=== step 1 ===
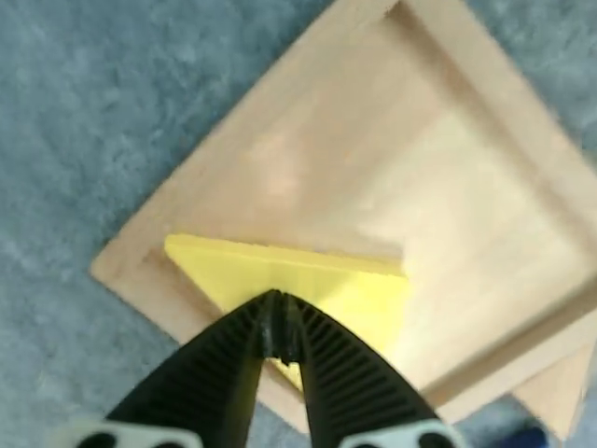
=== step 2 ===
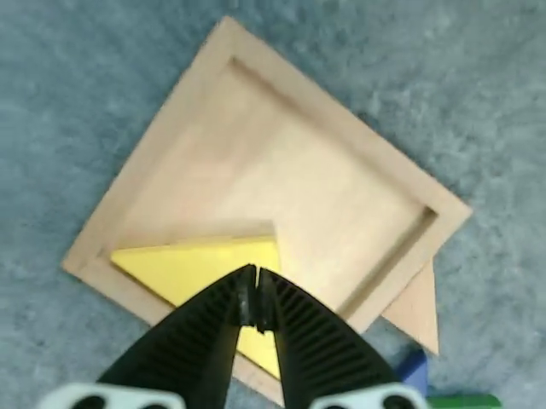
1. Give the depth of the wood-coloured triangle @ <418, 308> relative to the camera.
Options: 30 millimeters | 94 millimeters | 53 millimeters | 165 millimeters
165 millimeters
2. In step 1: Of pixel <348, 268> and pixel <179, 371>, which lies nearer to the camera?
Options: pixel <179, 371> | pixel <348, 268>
pixel <179, 371>
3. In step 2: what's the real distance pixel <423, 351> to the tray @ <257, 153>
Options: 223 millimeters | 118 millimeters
118 millimeters
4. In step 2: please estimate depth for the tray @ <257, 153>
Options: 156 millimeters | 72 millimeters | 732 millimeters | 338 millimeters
156 millimeters
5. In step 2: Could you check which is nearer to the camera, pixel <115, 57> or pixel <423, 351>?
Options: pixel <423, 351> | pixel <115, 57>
pixel <115, 57>
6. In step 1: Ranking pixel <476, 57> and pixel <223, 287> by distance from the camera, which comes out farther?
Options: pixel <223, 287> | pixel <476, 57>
pixel <223, 287>
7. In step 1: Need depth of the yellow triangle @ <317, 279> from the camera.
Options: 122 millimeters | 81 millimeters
122 millimeters
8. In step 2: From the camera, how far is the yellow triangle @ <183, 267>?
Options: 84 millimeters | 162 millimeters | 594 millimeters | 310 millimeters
162 millimeters
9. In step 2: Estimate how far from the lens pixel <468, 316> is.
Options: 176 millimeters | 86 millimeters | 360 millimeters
176 millimeters
